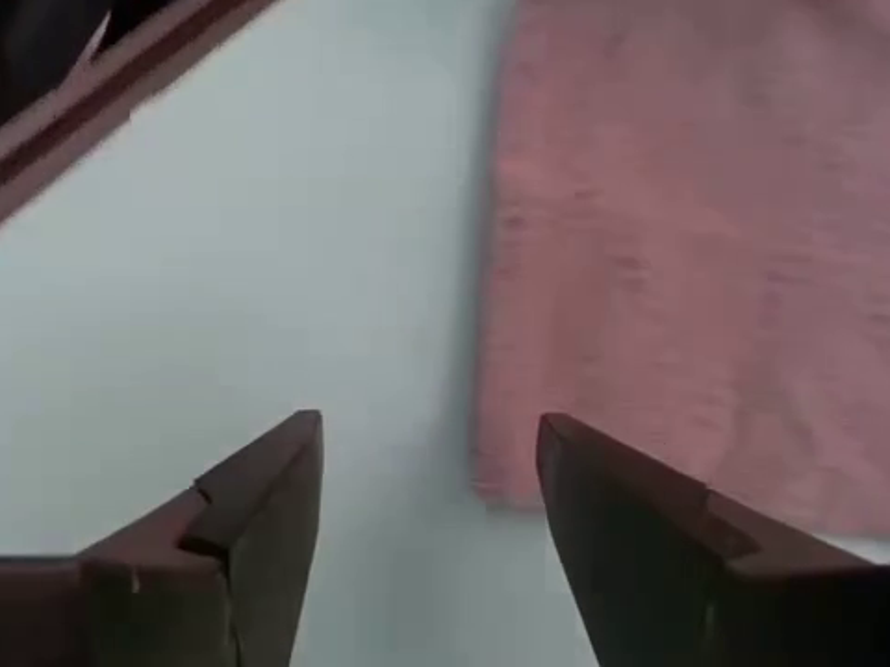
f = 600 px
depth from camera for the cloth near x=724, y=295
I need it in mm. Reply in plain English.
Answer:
About 165 millimetres.
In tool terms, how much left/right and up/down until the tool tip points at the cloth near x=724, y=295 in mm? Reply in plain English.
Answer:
Correction is 87 millimetres right and 8 millimetres up.
